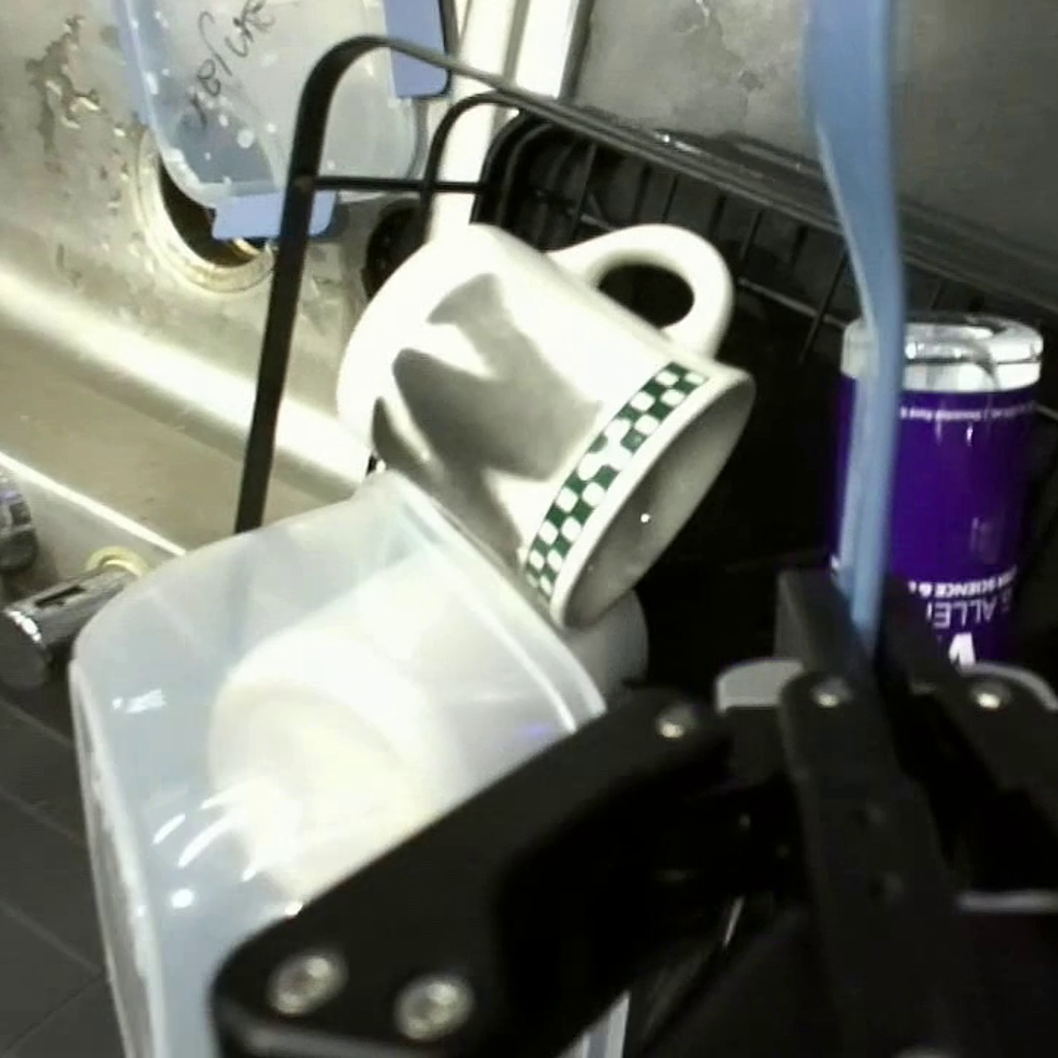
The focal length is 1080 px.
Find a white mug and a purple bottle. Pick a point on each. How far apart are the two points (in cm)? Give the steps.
White mug: at (554, 413), depth ≈ 25.4 cm
Purple bottle: at (972, 354), depth ≈ 24.9 cm
Difference in the image plane ≈ 9.8 cm
Depth difference = 25.4 − 24.9 = 0.5 cm
Total distance = √(difference in the image plane² + depth difference²) = √(9.8² + 0.5²) = 9.8 cm
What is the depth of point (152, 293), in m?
0.644
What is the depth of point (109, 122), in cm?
61.8
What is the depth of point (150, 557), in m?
0.530
